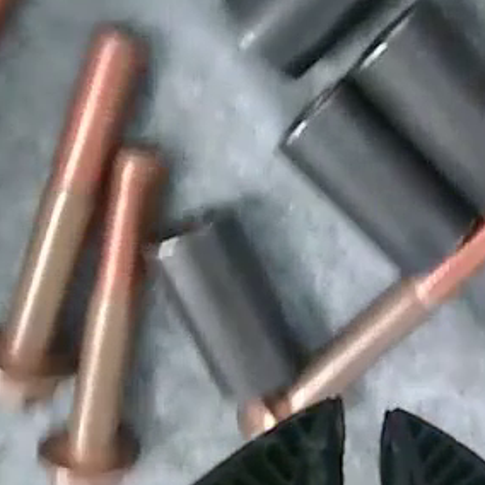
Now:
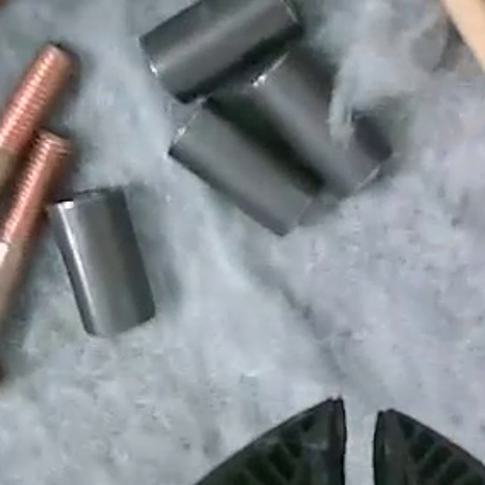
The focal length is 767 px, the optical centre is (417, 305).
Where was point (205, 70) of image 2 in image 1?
[317, 24]
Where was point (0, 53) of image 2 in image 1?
[44, 53]
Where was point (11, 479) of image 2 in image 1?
out of view
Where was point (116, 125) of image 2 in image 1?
[210, 122]
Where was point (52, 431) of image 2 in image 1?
out of view
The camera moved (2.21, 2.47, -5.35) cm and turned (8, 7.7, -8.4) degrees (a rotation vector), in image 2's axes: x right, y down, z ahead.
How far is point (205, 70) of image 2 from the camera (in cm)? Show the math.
Match in image 1: (317, 24)
Lens distortion: small
Corrected for the turn = (317, 24) rotated by (-8, -7.7, 8.4) degrees = (251, 116)
Parallax in x = 251 − 205 = 46 px
Pixels from centre = 251 − 417 = -166 px
Depth = (focal length × move right − pixels from centre × move ahead) / parallax = (767 × 2.21 − (-166) × (-5.35)) / 46 = (1695.07 − 888.1) / 46 = 806.97 / 46 = 17.5 cm
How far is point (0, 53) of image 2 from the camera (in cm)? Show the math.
Match in image 1: (44, 53)
Lens distortion: small
Corrected for the turn = (44, 53) rotated by (-8, -7.7, 8.4) degrees = (-38, 93)
Parallax in y = 93 − 53 = 40 px
Pixels from centre = 93 − 305 = -212 px
Depth = (focal length × move down − pixels from centre × move ahead) / parallax = (767 × 2.47 − (-212) × (-5.35)) / 40 = (1894.49 − 1134.2) / 40 = 760.29 / 40 = 19.0 cm
